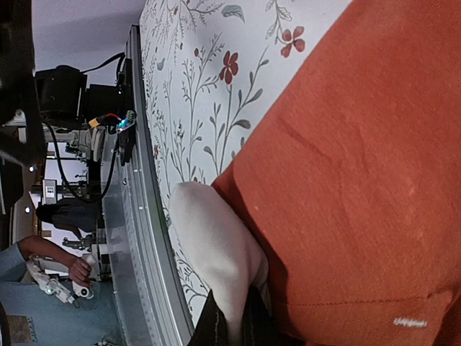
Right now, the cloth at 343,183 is 6.5 cm from the gripper tips.
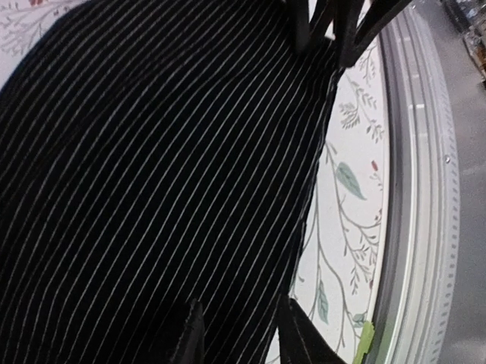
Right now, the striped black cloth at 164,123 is 8.6 cm from the gripper tips.
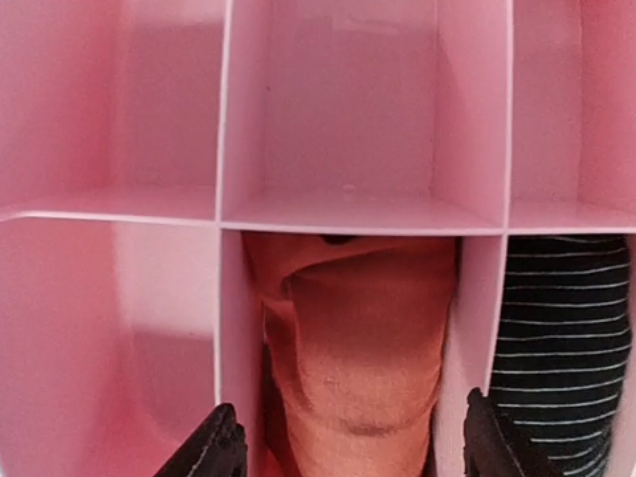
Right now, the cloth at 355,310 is 2.8 cm from the gripper tips.
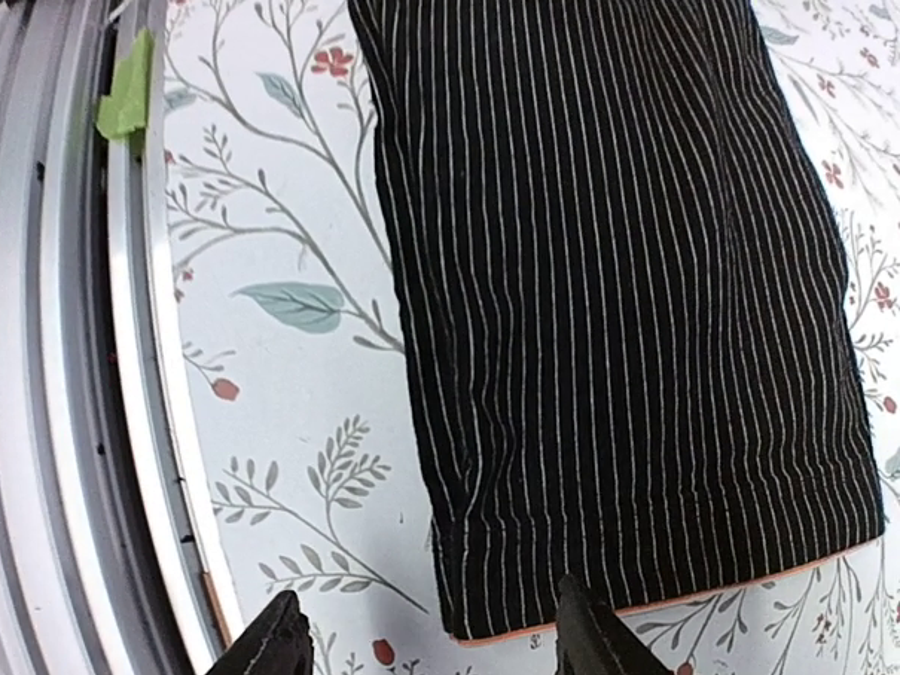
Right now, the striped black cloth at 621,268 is 10.7 cm from the gripper tips.
